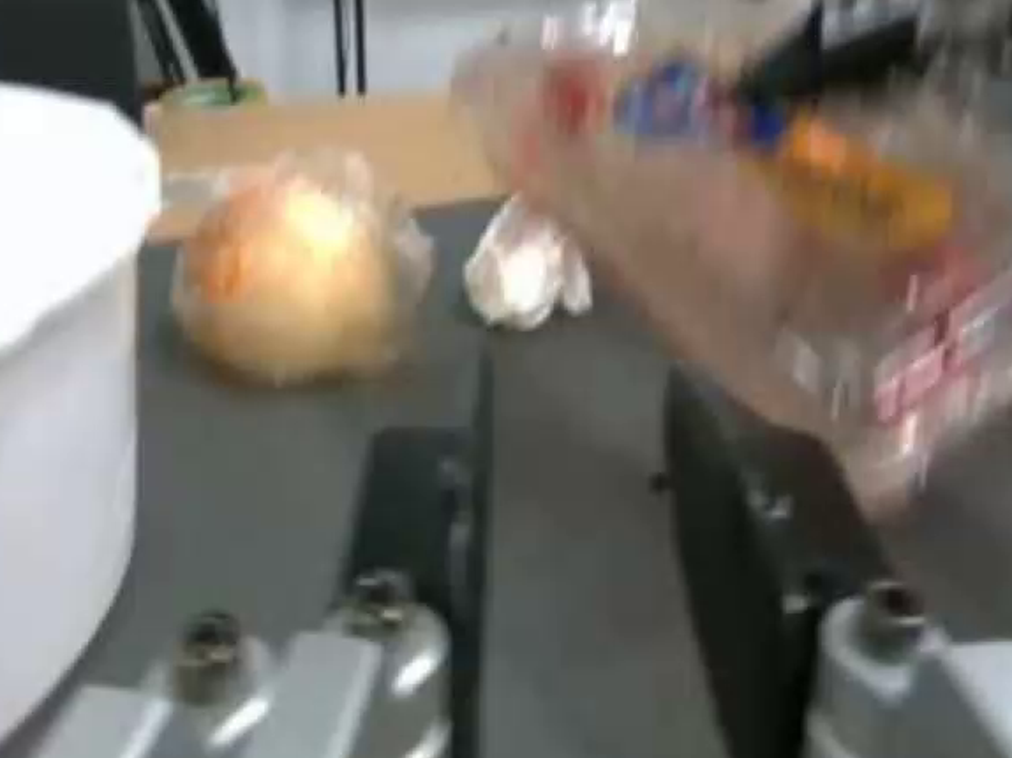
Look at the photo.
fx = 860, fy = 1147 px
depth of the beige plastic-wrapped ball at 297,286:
34.5 centimetres
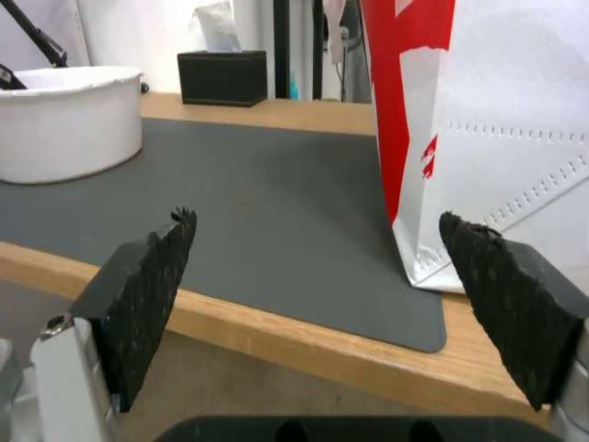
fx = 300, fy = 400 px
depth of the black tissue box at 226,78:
75.1 centimetres
